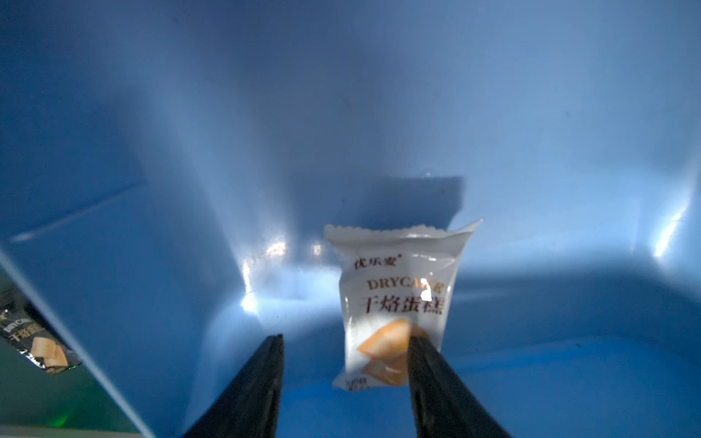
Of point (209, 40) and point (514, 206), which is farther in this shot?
point (514, 206)

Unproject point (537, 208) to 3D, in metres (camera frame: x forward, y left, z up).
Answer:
(0.098, -0.076, 0.002)

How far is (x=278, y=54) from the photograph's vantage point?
0.253 feet

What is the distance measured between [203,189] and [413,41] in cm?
8.9

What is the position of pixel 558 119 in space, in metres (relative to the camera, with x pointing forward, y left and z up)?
(0.084, -0.073, 0.030)

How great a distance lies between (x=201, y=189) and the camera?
0.096 metres

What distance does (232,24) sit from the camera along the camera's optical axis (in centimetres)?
7.3

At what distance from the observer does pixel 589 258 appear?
0.110 metres

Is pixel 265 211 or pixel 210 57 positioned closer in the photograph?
pixel 210 57

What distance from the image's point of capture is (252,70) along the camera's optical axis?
7.8 cm

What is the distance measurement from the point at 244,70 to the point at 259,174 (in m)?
0.033

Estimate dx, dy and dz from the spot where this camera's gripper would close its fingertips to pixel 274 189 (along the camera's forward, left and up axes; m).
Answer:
(0.004, 0.029, 0.060)

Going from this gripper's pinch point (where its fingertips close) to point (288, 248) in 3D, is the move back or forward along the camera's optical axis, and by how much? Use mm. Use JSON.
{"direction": "forward", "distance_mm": 22}

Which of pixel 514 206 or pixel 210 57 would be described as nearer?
pixel 210 57

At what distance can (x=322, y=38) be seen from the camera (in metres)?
0.076

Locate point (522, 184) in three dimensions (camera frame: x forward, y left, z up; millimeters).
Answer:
(95, -68, 11)

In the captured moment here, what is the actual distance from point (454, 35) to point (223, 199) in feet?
0.323

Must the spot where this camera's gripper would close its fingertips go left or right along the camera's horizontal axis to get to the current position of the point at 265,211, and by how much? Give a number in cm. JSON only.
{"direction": "left", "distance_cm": 3.5}

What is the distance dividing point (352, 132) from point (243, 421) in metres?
0.084

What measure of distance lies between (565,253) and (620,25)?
79 mm

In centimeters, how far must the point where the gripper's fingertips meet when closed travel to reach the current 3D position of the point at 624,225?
12.4

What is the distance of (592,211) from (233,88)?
0.143 metres

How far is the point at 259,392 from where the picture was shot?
6.8cm

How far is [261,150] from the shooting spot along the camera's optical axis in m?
0.090

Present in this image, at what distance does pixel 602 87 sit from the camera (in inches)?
3.12
